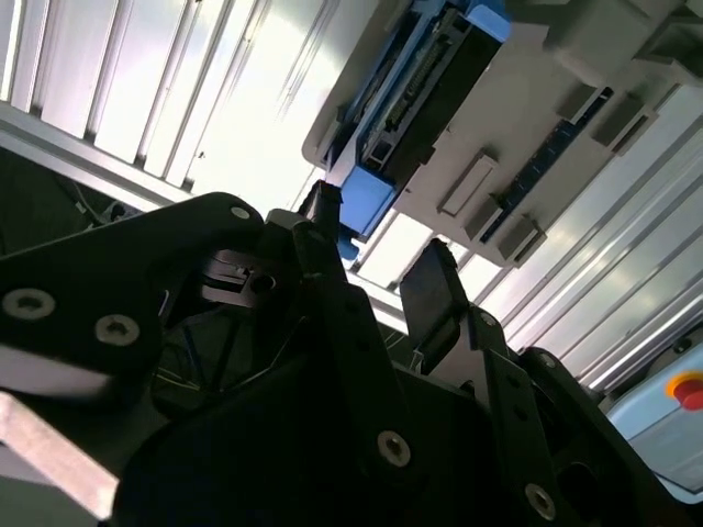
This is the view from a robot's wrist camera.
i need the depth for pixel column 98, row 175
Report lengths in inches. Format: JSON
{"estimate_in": 13.8}

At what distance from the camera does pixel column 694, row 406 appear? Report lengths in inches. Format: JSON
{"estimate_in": 15.7}

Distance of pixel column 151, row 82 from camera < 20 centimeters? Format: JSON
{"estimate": false}

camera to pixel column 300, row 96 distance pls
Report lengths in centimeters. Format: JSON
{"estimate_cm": 31.9}

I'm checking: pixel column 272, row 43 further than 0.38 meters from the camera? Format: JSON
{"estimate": false}

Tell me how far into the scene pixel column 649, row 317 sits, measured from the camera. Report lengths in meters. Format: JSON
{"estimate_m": 0.422}

